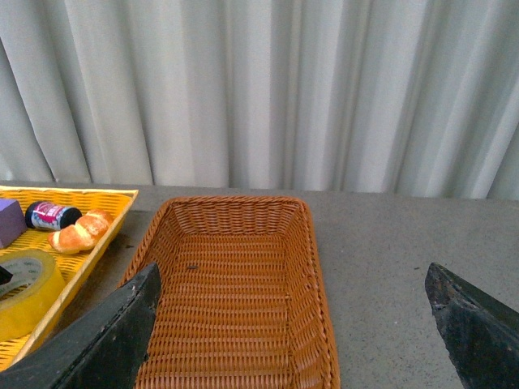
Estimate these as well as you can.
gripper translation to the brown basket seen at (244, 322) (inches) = left by 1.1, down by 10.4, forward by 7.6
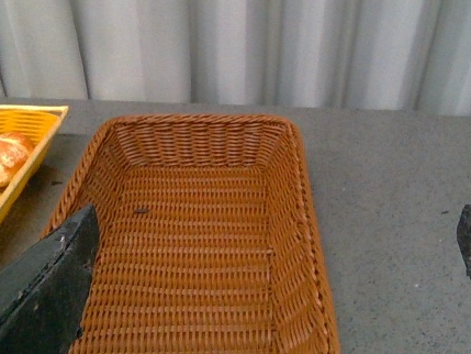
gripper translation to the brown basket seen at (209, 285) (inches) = left by 1.2, down by 10.4, forward by 7.7
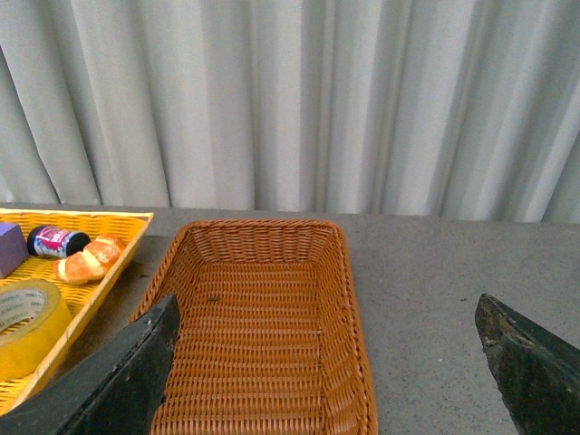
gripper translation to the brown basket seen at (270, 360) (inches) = left by 1.2, down by 10.5, forward by 7.7
